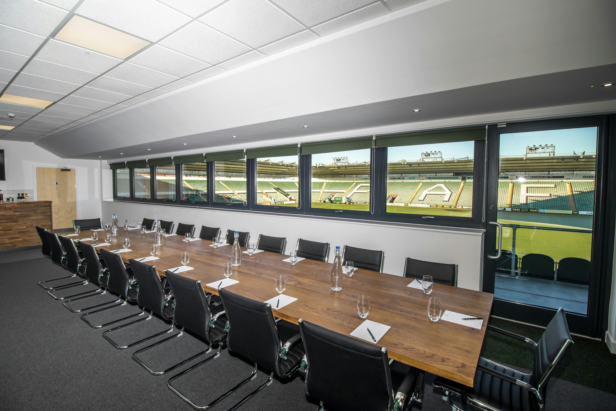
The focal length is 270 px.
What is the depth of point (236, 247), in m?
2.969
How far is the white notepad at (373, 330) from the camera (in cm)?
160.3
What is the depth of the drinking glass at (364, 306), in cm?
173.6
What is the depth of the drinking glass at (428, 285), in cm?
216.4
